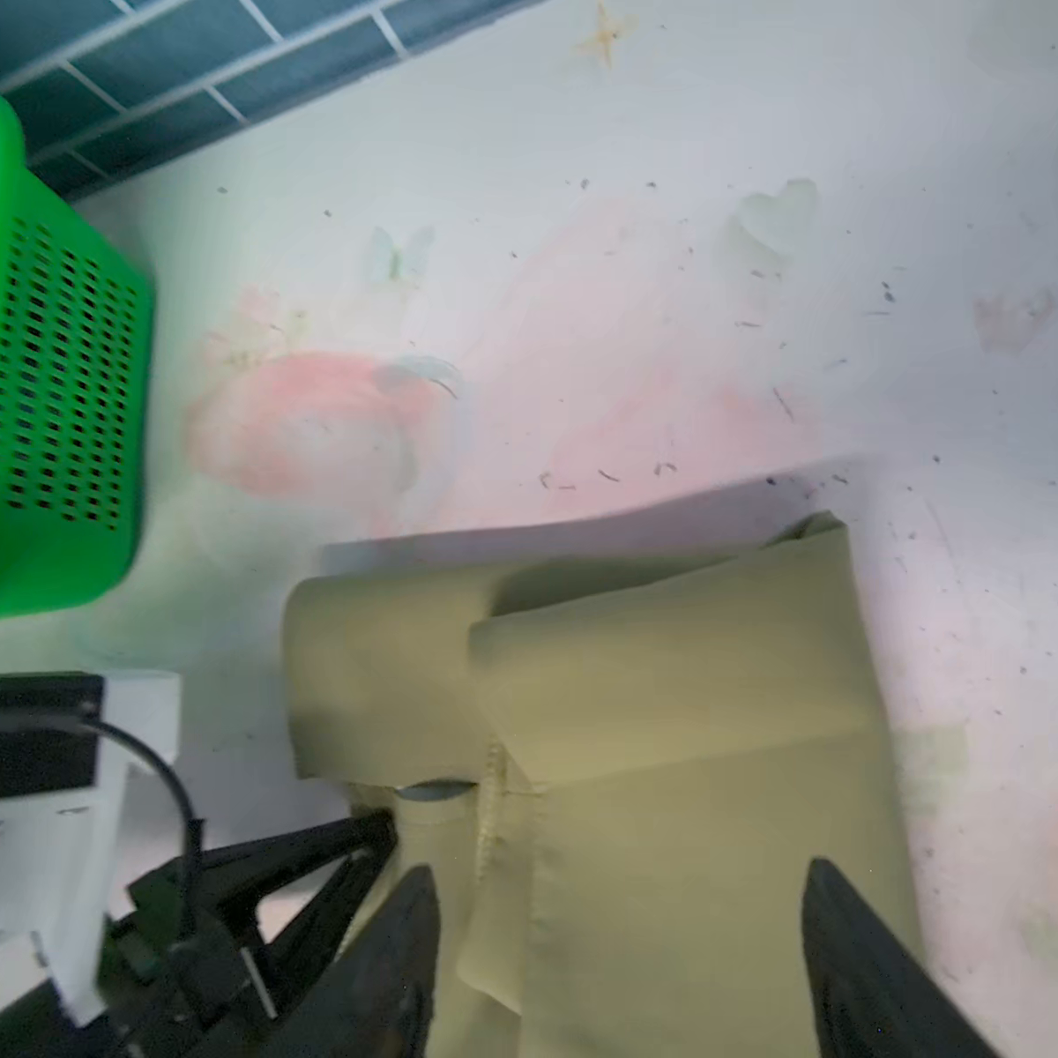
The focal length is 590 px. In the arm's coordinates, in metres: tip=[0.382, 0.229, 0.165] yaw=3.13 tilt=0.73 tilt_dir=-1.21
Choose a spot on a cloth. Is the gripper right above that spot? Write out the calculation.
Cloth: at (666, 695)
Going straight down, the gripper lands at: (717, 769)
Offset right in the picture ≈ -0.013 m
Offset up in the picture ≈ 0.025 m
Picture right, in the arm's axes = (cos(yaw), sin(yaw)) = (cos(3.13), sin(3.13)) = (-1.000, 0.012)
Picture up, in the arm's axes = (-sin(yaw), cos(yaw)) = (-0.012, -1.000)
Move = offset right * picture right + offset up * picture up = -0.013 * (-1.000, 0.012) + 0.025 * (-0.012, -1.000) = (0.013, -0.025) m
New position = tip + move = (0.382, 0.229) + (0.013, -0.025) = (0.395, 0.204) m
Length of the move = sqrt(0.013^2 + (-0.025)^2) = 0.028 m
Lined up (within 0.02 m)? 0.028 >= 0.02, so no
